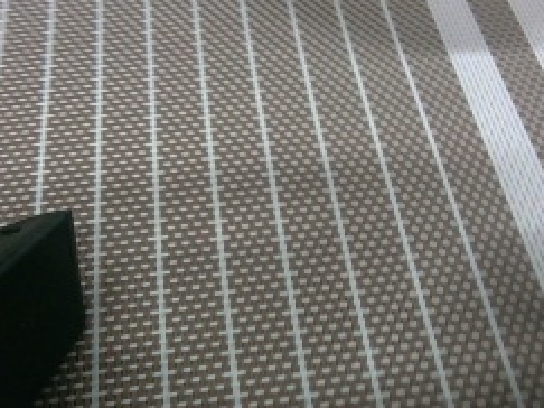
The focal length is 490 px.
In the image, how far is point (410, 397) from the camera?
88 millimetres

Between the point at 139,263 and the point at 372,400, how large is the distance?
0.172ft

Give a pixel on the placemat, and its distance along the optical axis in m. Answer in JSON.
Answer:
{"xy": [269, 171], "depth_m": 0.109}

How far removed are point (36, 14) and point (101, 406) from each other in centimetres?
10.2

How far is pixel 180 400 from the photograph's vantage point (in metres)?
0.087

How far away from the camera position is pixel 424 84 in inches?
4.76

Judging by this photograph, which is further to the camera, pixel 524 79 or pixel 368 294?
pixel 524 79

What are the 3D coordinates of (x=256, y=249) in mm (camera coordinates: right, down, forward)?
(-3, 10, 100)

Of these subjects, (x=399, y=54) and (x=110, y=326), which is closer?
(x=110, y=326)

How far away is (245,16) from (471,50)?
6.0cm

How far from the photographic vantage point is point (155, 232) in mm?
102

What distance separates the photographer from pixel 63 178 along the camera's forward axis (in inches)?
4.22

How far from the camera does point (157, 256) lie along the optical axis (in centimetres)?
9.9

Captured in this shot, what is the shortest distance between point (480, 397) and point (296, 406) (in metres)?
0.034

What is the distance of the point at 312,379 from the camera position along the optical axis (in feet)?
0.292

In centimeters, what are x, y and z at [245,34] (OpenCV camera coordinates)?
(-0.7, -4.4, 12.7)

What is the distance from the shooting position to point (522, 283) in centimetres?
9.8
